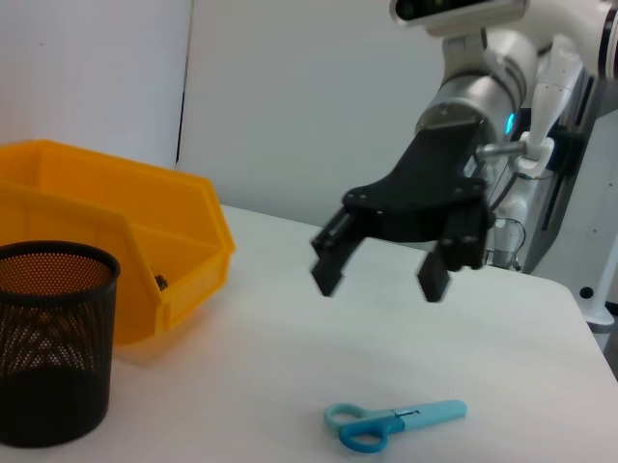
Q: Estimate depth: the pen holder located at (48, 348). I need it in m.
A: about 0.34 metres
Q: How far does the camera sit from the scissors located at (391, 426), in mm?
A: about 424 millimetres
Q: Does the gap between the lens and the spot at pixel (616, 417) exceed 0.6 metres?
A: no
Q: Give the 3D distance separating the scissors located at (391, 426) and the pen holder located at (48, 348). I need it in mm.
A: about 237 millimetres
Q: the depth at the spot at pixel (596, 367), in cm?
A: about 58 centimetres
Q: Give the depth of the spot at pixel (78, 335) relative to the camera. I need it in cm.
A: about 35 centimetres
